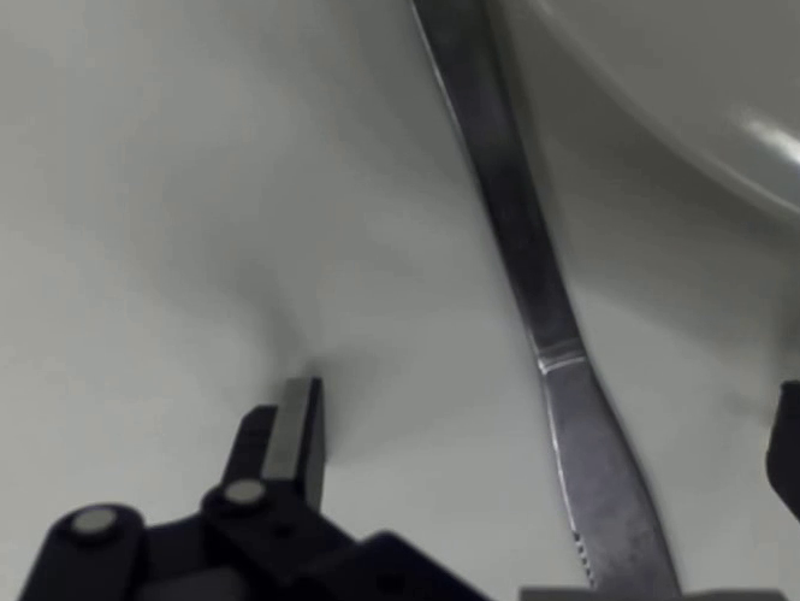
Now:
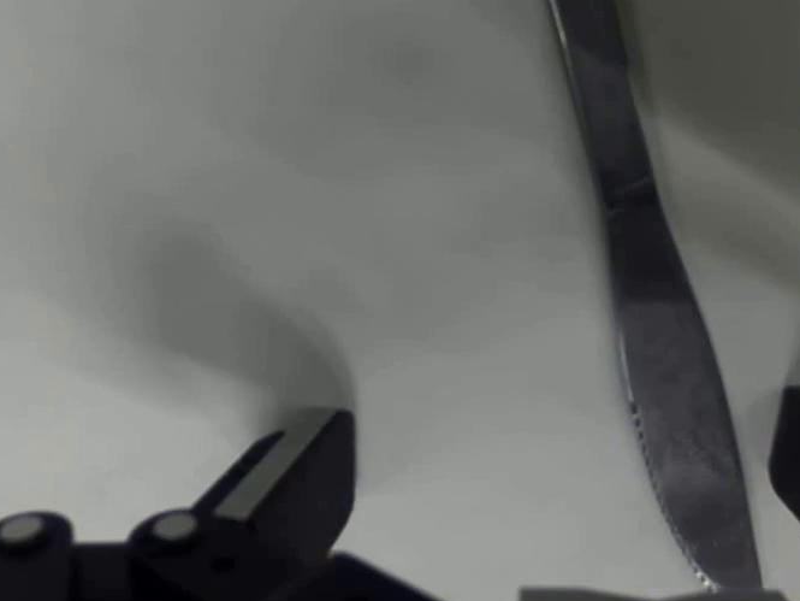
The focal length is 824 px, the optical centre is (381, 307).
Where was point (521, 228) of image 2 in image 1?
[463, 380]
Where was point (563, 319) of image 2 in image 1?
[506, 458]
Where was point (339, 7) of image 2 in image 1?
[295, 201]
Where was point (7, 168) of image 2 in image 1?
[13, 339]
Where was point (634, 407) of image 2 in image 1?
[577, 535]
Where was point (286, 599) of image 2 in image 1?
on the gripper
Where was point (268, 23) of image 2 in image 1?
[234, 216]
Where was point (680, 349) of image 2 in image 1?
[615, 484]
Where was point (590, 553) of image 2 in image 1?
out of view
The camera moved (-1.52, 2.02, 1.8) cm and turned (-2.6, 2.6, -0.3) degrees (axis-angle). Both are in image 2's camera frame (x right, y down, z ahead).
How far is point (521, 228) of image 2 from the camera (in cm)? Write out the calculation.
In image 1: (463, 380)
Lens distortion: small
Corrected for the turn = (463, 380) rotated by (2.6, -2.6, 0.3) degrees = (425, 343)
Shift in y = 343 − 228 = 115 px
Pixels from centre = 343 − 307 = 36 px
Depth = (focal length × move down − pixels from centre × move ahead) / shift = (824 × 2.02 − 36 × 1.8) / 115 = (1664.48 − 64.8) / 115 = 1599.68 / 115 = 13.9 cm
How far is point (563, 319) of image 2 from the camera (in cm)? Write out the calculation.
In image 1: (506, 458)
Lens distortion: small
Corrected for the turn = (506, 458) rotated by (2.6, -2.6, 0.3) degrees = (467, 419)
Shift in y = 419 − 319 = 100 px
Pixels from centre = 419 − 307 = 112 px
Depth = (focal length × move down − pixels from centre × move ahead) / shift = (824 × 2.02 − 112 × 1.8) / 100 = (1664.48 − 201.6) / 100 = 1462.88 / 100 = 14.6 cm
